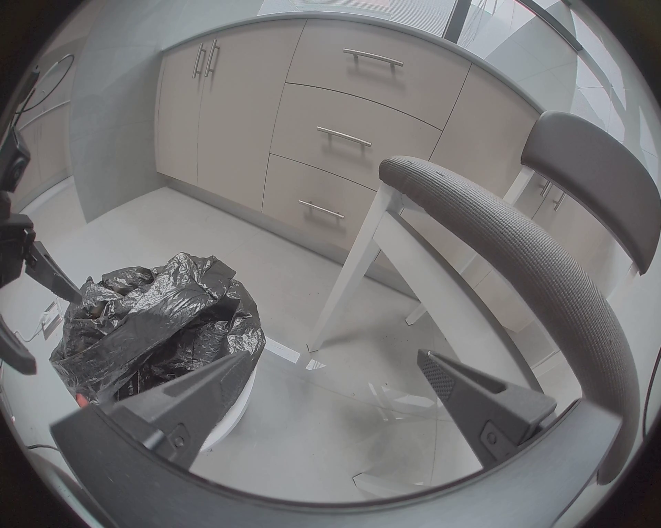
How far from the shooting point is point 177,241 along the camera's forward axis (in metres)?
0.54

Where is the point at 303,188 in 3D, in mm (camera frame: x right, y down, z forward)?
(-86, -242, 545)

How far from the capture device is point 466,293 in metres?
0.11

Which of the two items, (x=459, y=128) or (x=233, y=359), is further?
(x=459, y=128)

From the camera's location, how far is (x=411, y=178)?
0.14 m

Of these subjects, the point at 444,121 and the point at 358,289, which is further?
the point at 358,289

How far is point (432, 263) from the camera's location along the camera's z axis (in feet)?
0.45

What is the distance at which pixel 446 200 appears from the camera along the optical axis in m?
0.11

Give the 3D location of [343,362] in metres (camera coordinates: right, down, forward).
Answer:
(0.035, 0.259, 0.432)

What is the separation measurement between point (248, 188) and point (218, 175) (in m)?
0.17

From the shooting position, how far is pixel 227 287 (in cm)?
19.3

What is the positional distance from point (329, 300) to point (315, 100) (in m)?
0.52

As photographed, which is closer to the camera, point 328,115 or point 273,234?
point 328,115

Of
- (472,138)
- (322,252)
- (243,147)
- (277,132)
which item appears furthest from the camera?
(322,252)

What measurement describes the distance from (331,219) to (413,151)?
32.1 cm

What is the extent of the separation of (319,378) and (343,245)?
0.42 meters

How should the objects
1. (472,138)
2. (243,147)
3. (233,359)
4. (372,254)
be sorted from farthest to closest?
(243,147) > (472,138) > (372,254) > (233,359)

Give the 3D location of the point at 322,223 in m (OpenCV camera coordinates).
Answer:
(-0.028, -0.137, 0.599)

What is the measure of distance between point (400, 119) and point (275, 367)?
67.8 centimetres

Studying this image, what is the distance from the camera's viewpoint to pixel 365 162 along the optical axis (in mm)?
445

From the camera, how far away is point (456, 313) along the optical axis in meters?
0.12

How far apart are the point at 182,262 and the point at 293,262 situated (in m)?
0.51

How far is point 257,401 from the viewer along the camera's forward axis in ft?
1.00
